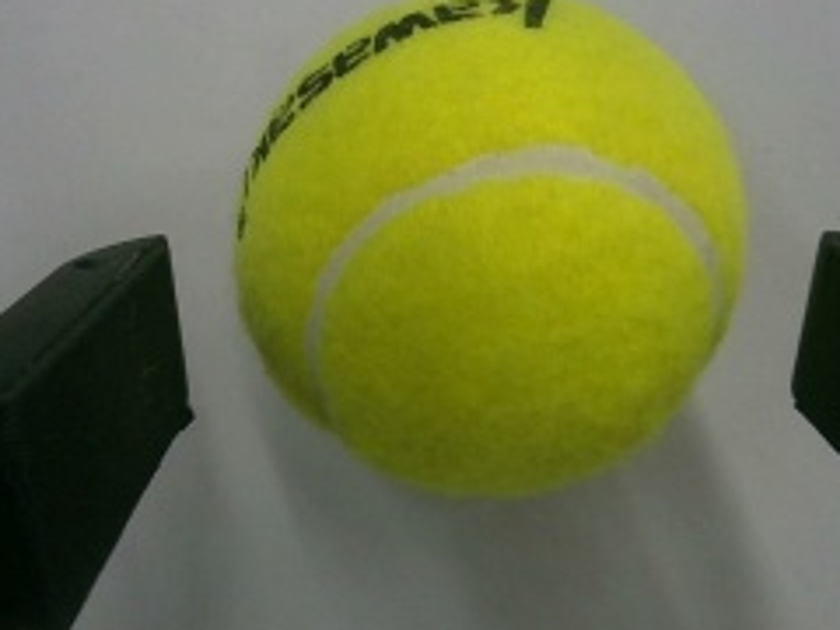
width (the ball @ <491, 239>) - 5.7 cm
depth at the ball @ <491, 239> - 7.3 cm
